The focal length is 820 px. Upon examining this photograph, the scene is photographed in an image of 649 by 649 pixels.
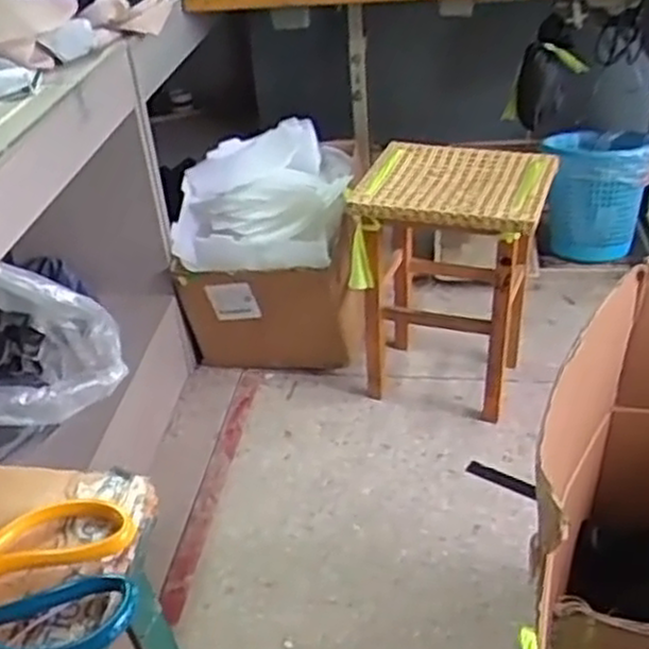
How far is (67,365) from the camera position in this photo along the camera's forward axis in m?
1.303

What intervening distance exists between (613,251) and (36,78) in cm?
148.2

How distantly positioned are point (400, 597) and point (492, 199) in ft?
2.316

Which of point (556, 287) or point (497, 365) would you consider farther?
point (556, 287)

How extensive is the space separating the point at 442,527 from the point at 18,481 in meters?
1.069

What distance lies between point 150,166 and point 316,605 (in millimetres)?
912

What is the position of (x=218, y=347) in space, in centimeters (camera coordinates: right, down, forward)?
(-24.6, 5.4, 188.6)

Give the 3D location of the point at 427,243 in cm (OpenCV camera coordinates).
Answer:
(25.8, -20.2, 206.5)

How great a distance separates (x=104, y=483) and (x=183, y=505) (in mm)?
1102

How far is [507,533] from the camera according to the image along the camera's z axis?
145.5 cm

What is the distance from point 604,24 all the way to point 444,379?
0.882 meters

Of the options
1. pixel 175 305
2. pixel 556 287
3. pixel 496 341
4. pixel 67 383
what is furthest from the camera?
pixel 556 287

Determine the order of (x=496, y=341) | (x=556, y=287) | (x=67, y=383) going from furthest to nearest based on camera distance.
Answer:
(x=556, y=287) → (x=496, y=341) → (x=67, y=383)

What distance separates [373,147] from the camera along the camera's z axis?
238.2 cm

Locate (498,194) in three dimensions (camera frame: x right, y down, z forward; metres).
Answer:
(0.310, -0.231, 1.477)

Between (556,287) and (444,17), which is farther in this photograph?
(556,287)

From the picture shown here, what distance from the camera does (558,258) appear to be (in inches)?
83.45

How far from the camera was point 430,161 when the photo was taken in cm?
160.6

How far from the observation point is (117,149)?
1.564 metres

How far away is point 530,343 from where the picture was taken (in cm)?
191.4

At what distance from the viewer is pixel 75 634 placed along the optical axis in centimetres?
42.7

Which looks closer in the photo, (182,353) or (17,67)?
(17,67)

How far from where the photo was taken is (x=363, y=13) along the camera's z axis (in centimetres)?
176.7
